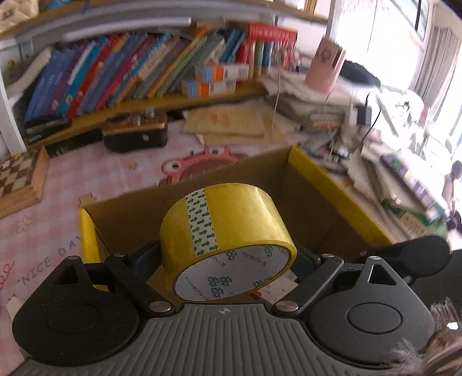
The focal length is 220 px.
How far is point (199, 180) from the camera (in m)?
0.201
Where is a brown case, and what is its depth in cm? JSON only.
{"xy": [136, 134], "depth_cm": 37.3}
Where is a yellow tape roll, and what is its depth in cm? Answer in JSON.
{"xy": [225, 231], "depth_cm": 9.8}
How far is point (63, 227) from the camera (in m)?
0.261
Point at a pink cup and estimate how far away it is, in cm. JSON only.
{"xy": [325, 66], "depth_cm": 45.4}
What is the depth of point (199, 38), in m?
0.451
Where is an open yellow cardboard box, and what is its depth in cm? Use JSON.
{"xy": [323, 185], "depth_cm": 21.0}
